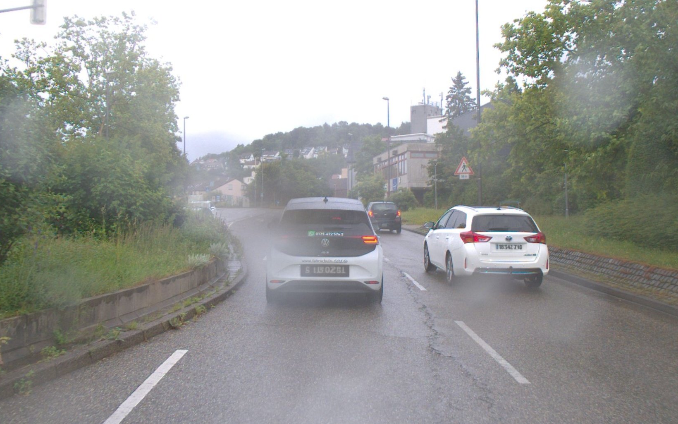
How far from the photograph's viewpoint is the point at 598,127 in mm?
20281

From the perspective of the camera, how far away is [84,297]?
7.07 meters

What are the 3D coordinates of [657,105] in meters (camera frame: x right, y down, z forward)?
(6.87, -2.18, 14.22)

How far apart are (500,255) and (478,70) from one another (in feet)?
60.9

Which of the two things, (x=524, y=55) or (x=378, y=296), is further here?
(x=524, y=55)

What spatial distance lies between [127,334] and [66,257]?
2.12 metres

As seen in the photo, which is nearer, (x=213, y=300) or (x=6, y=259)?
(x=6, y=259)

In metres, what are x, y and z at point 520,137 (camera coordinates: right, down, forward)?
(7.37, -2.86, 26.90)

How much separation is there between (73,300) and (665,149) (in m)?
14.8

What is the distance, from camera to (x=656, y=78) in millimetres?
14539

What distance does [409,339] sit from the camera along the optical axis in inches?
296

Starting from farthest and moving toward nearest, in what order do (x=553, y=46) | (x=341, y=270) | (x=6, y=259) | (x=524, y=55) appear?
(x=524, y=55), (x=553, y=46), (x=341, y=270), (x=6, y=259)

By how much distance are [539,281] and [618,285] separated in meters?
1.50

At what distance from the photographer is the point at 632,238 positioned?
15591 millimetres

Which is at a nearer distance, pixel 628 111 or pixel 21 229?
pixel 21 229

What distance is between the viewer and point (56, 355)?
5.99 m

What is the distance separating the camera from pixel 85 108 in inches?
2399

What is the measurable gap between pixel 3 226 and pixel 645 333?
23.8 feet

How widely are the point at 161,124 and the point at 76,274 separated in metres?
48.4

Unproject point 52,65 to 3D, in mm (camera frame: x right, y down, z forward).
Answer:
(-22324, -10845, 52361)

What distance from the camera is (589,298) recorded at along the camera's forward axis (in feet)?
36.4

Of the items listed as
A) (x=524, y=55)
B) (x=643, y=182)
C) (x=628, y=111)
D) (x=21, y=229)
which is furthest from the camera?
(x=524, y=55)

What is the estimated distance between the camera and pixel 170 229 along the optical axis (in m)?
12.0
